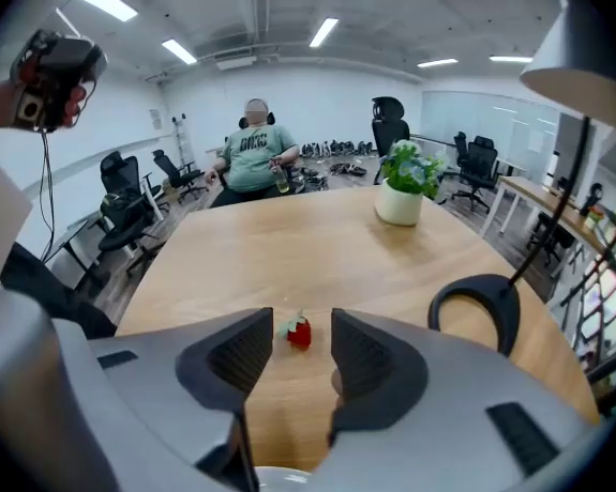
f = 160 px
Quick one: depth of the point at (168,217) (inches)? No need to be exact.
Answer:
85 inches
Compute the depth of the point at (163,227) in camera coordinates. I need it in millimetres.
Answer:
1927 millimetres
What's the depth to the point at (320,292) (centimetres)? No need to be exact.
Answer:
24 centimetres
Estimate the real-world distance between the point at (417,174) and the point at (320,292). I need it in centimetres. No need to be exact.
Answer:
28 centimetres
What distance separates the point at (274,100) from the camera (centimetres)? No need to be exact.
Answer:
341 centimetres
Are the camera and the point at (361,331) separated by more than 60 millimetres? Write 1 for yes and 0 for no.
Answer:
1
